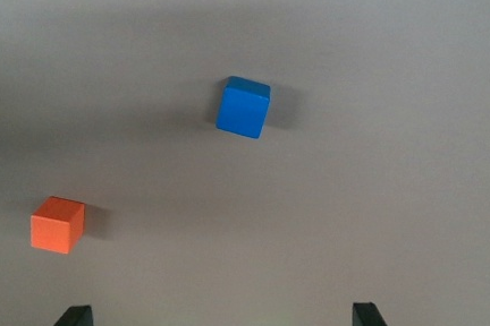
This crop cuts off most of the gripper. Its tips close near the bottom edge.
**Question:** How far across, left or right, is the red block at pixel <59, 220> from the jaws? [inches] Roughly is fine. Return JSON. Use signs: + is right.
**Answer:** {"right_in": -9}

**Question:** Project the fingertip-to-blue block at pixel <245, 99> vector onto the approach axis: how long is it? [inches] Roughly is fine. Return JSON.
**Answer:** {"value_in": 12}

**Question:** Give the along-axis distance from the fingertip plane to the red block at pixel <59, 220>. [inches] Roughly is fine. Return JSON.
**Answer:** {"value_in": 15}

**Question:** am I lined up on the blue block at pixel <245, 99> to within 1 inch
Return JSON.
**Answer:** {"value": false}

